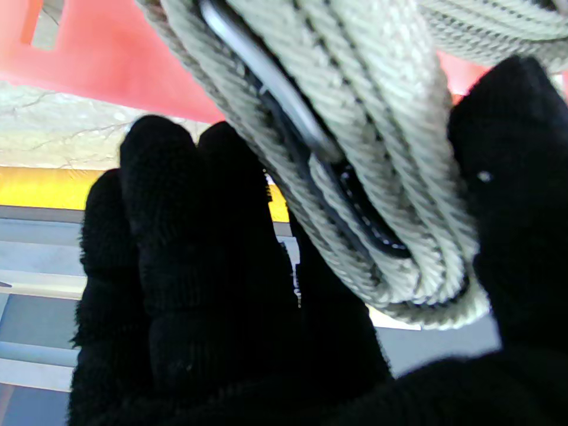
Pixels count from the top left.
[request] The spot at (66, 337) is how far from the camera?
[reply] Estimated at 36 cm.
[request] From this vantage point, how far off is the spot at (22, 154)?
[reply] The depth is 39 cm.
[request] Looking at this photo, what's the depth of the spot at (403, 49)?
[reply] About 6 cm.
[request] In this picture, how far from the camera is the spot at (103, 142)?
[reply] 35 cm or so.
